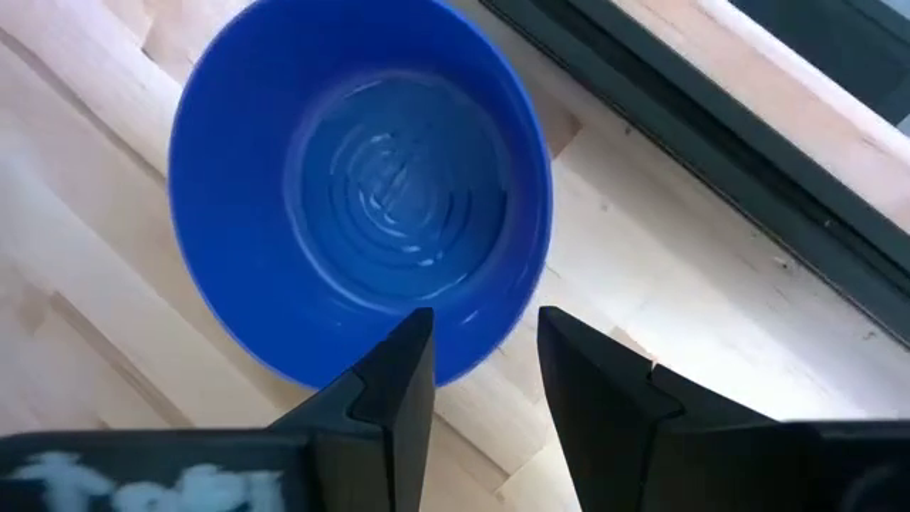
Operator: gripper has to go right for the blue mini bowl near (361, 201)? Write 1 for yes and 0 for no.
Robot: 0
Operator: How far forward, along the gripper's axis, is the blue mini bowl near (361, 201) from the tips of the jaws? A rough figure will do. Spell it out.
Robot: eight centimetres
